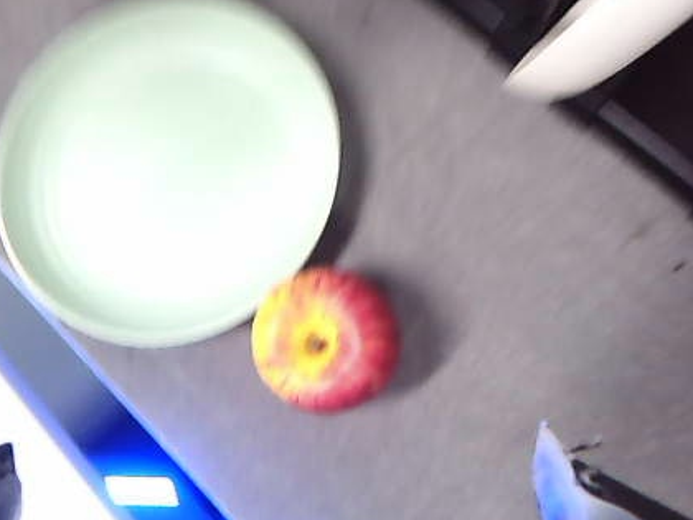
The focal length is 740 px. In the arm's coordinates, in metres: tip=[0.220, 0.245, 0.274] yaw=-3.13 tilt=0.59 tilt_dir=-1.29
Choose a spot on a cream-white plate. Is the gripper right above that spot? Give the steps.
Cream-white plate: at (634, 2)
Where the gripper would land: (369, 470)
Gap right in the picture ≈ 0.098 m
Gap up in the picture ≈ 0.154 m
Picture right, in the arm's axes = (cos(yaw), sin(yaw)) = (cos(-3.13), sin(-3.13)) = (-1.000, -0.012)
Picture up, in the arm's axes = (-sin(yaw), cos(yaw)) = (0.012, -1.000)
Move = gap right × picture right + gap up × picture up = 0.098 × (-1.000, -0.012) + 0.154 × (0.012, -1.000) = (-0.096, -0.155) m
Target = tip + move = (0.220, 0.245) + (-0.096, -0.155) = (0.124, 0.090) m
Length of the move = √((-0.096)² + (-0.155)²) = 0.182 m
Lined up (within 0.02 m)? 0.182 ≥ 0.02, so no
